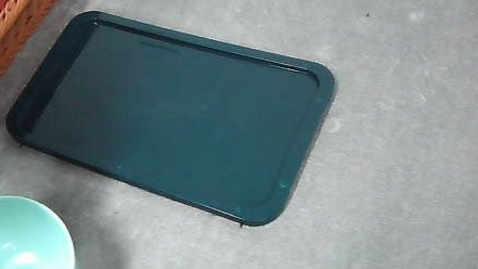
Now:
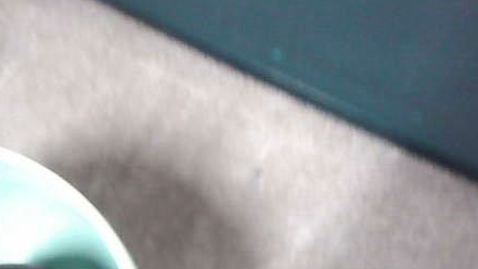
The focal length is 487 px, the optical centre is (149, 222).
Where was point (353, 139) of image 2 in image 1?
[150, 196]
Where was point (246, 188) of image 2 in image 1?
[111, 218]
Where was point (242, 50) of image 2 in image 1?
[106, 166]
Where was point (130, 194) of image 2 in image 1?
hidden
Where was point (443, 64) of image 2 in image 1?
[178, 167]
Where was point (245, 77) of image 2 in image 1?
[108, 177]
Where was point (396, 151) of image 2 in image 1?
[165, 199]
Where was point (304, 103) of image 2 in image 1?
[131, 184]
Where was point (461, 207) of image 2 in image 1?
[189, 215]
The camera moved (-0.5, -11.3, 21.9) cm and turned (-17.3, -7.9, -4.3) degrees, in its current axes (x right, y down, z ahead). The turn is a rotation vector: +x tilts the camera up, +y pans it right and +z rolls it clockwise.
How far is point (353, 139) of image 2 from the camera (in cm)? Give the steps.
In image 1: (150, 196)
Lens distortion: small
Corrected for the turn = (150, 196) rotated by (17.3, 7.9, 4.3) degrees = (228, 43)
Disparity in x = 228 − 353 = -125 px
Pixels from centre = 228 − 149 = 79 px
Depth = (focal length × move right − pixels from centre × move ahead) ÷ disparity = (487 × (-0.5) − 79 × 21.9) ÷ (-125) = (-243.5 − 1730.1) ÷ (-125) = -1973.6 ÷ (-125) = 15.8 cm
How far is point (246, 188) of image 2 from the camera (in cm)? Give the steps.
In image 1: (111, 218)
Lens distortion: small
Corrected for the turn = (111, 218) rotated by (17.3, 7.9, 4.3) degrees = (185, 65)
Disparity in y = 65 − 188 = -123 px
Pixels from centre = 65 − 222 = -157 px
Depth = (focal length × move down − pixels from centre × move ahead) ÷ disparity = (487 × (-11.3) − (-157) × 21.9) ÷ (-123) = (-5503.1 − (-3438.3)) ÷ (-123) = -2064.8 ÷ (-123) = 16.8 cm
